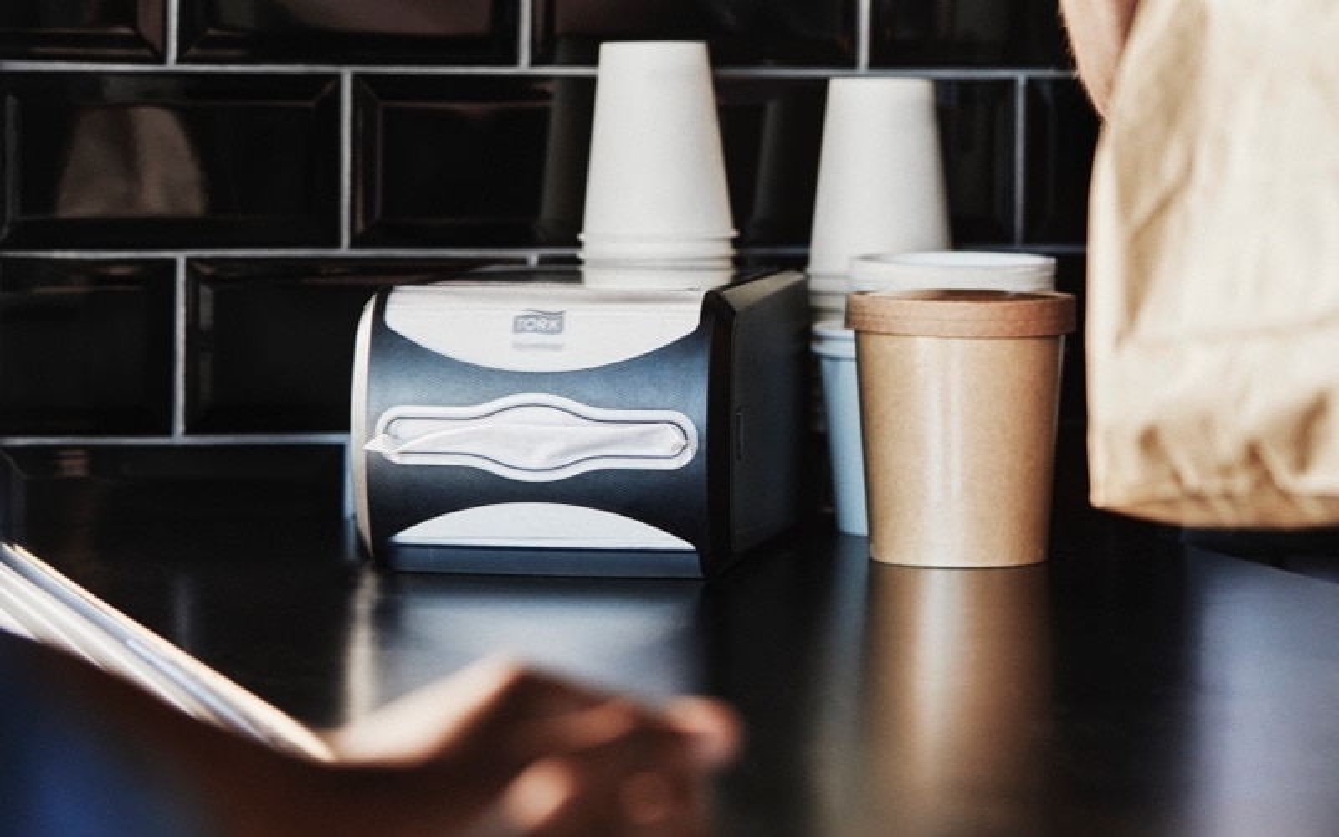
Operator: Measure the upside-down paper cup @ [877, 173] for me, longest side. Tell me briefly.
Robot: About 0.1 m, I think.
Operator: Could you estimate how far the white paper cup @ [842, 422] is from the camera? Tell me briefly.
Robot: About 1.6 m.
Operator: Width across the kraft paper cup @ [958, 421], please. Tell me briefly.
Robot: Approximately 0.1 m.
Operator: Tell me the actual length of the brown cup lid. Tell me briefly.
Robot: About 0.1 m.
